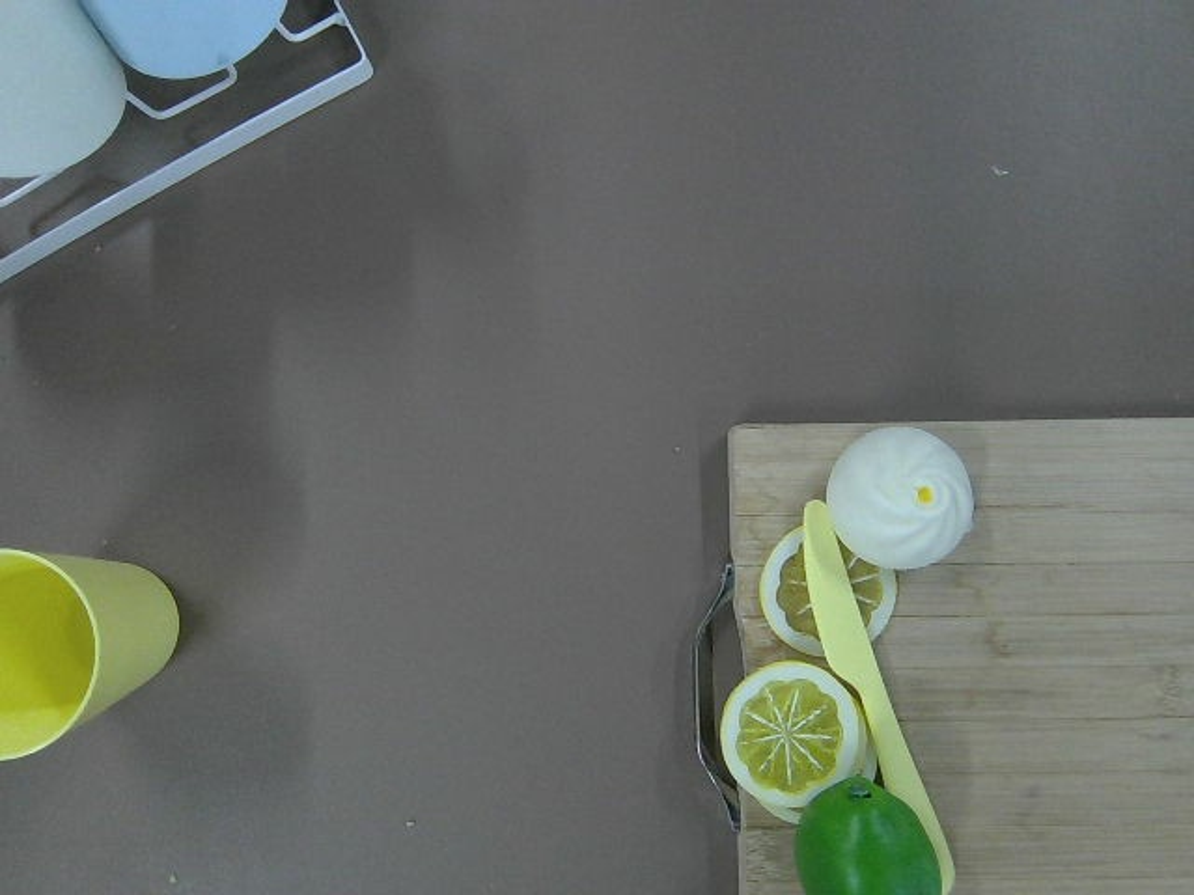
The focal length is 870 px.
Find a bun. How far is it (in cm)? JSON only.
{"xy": [900, 496], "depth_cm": 34.3}
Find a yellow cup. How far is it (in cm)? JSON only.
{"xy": [56, 653], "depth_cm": 38.3}
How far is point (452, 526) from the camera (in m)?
0.40
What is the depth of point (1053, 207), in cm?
40.6
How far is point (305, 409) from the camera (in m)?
0.40
